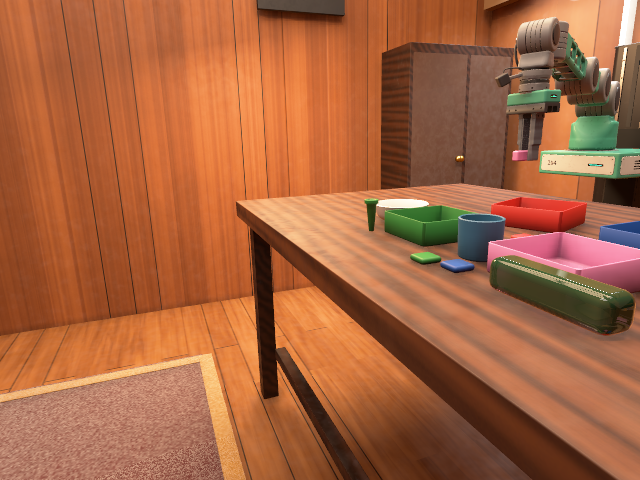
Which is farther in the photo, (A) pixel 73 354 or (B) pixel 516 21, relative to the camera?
(B) pixel 516 21

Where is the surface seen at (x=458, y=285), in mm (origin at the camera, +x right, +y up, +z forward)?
(205, -67, 623)

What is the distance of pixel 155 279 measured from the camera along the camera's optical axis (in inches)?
98.82

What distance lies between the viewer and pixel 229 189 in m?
2.553

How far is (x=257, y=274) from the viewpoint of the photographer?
60.53 inches

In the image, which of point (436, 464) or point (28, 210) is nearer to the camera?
point (436, 464)

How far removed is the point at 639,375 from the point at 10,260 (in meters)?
2.659

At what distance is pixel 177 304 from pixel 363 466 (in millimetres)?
1657

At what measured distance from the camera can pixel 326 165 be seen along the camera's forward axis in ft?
9.004

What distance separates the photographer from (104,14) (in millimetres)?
2141

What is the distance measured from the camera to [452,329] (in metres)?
0.484

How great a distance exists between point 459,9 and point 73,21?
234.2cm

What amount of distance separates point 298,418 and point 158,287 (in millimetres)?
1375

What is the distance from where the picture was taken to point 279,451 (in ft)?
4.538

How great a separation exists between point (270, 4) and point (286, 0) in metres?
0.099

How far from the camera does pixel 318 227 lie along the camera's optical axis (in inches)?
41.22

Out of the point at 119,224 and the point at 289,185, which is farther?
the point at 289,185

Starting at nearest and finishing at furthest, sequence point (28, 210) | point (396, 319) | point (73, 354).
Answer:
point (396, 319) < point (73, 354) < point (28, 210)

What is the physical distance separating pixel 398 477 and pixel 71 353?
1665 millimetres

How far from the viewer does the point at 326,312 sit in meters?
2.464

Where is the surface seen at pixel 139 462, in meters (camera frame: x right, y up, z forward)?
(-0.565, -0.696, 1.320)

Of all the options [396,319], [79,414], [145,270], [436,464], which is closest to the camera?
[396,319]

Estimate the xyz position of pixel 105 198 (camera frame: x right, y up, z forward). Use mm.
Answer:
(-1180, 228, 2322)
